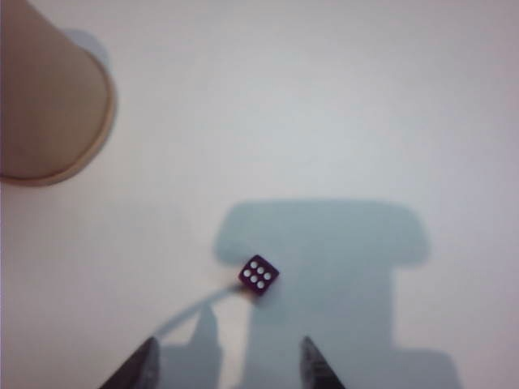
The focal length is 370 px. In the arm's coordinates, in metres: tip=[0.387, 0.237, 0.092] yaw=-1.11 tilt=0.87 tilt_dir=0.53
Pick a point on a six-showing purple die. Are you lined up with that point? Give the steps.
Six-showing purple die: pixel (258, 275)
Where the gripper would land if it went straight down: (253, 329)
Offset right in the image ≈ 0.002 m
Offset up in the image ≈ 0.020 m
Image right, in the arm's axes = (cos(yaw), sin(yaw)) = (cos(-1.11), sin(-1.11)) = (0.445, -0.896)
Image up, in the arm's axes = (-sin(yaw), cos(yaw)) = (0.896, 0.445)
Move = offset right × image right + offset up × image up = 0.002 × (0.445, -0.896) + 0.020 × (0.896, 0.445) = (0.019, 0.007) m
New position = tip + move = (0.387, 0.237) + (0.019, 0.007) = (0.406, 0.244) m
Length of the move = √(0.019² + 0.007²) = 0.02025 m
Lined up (within 0.02 m)? 0.02025 ≥ 0.02, so no
